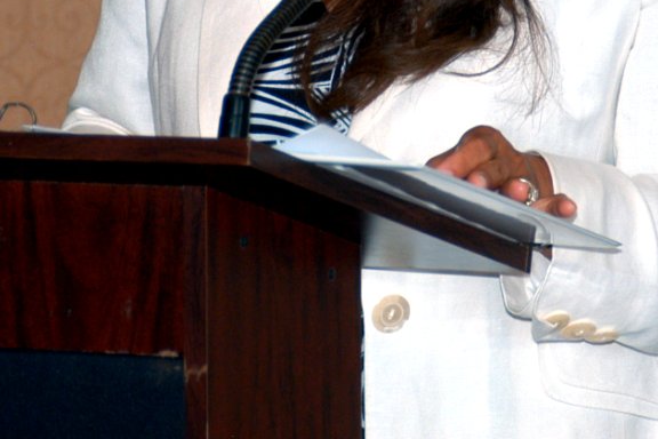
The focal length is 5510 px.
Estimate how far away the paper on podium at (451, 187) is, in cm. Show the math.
Opposite edges: (295, 136), (607, 251)
Physical size ≈ 20.3 cm
Apparent size = √((607 - 295)² + (251 - 136)²) = 333 px
Depth = focal length · physical size / apparent size = 5510 · 20.3 / 333 = 335.9 cm
